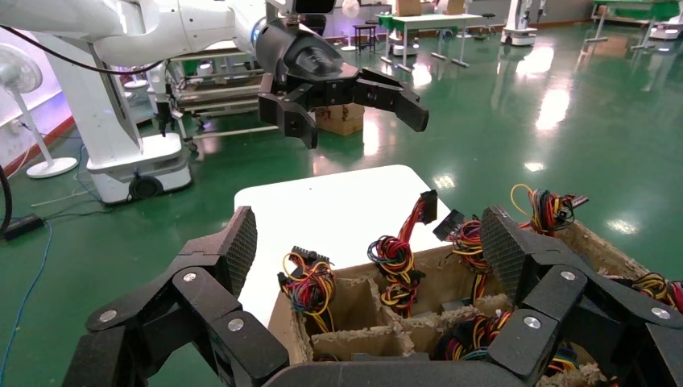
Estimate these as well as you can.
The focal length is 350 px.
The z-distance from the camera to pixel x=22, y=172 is 242.1 centimeters.
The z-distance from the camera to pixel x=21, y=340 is 130.3 centimeters.
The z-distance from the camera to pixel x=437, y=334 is 37.3 centimeters.
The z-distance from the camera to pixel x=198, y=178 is 227.6 centimeters.
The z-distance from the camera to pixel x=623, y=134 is 262.2 centimeters.
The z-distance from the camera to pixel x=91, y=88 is 170.8 centimeters.
